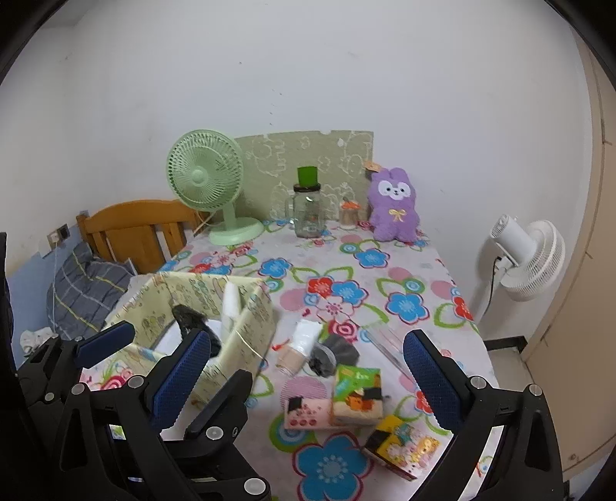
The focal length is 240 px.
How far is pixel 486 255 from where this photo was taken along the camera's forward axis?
2.358 ft

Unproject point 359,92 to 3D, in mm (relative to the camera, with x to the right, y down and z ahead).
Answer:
(154, -491, 536)

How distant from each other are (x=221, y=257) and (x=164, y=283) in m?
0.24

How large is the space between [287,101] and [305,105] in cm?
5.5

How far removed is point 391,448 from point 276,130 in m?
0.77

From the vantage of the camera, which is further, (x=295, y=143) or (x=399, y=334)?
(x=295, y=143)

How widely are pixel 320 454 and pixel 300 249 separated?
0.47m

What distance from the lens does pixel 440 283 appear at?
0.43 m

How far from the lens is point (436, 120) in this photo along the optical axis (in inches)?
21.03

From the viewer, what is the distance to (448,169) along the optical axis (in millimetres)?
604

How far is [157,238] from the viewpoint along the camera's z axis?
34.95 inches

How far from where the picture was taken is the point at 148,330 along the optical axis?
305mm

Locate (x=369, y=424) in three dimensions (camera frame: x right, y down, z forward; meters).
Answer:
(0.070, 0.176, 0.212)

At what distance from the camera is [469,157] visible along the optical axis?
56.6cm

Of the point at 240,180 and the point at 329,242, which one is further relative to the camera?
the point at 329,242

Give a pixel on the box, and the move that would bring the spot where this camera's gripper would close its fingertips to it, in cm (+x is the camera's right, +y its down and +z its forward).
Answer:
(254,308), offset (-6.3, 1.7, 14.8)

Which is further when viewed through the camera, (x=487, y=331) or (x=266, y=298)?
(x=487, y=331)

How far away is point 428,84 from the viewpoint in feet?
1.57
